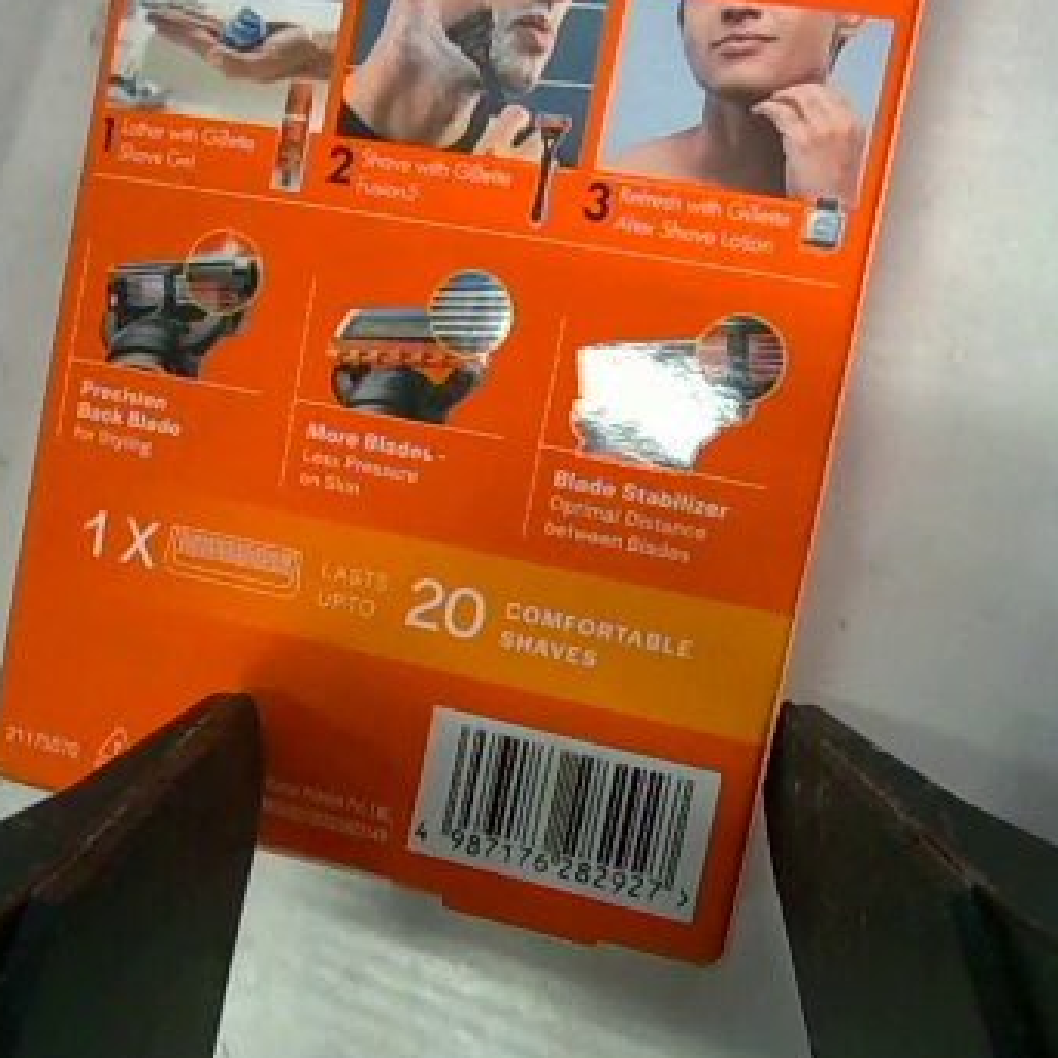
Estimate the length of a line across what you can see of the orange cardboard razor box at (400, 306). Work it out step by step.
Real size ~ 9.4 cm
Endpoints: (73, 241), (840, 394)
Size in pixels = sqrt((840 - 73)**2 + (394 - 241)**2) = 782 px
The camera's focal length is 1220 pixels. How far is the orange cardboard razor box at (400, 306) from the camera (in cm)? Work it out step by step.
Depth = focal length * real size / size in pixels = 1220 * 9.4 / 782 = 14.7 cm
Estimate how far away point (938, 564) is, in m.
0.15
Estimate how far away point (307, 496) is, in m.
0.14
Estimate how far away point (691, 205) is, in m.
0.13
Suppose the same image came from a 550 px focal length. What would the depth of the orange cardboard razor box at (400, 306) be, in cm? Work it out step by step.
Depth = focal length * real size / size in pixels = 550 * 9.4 / 782 = 6.6 cm
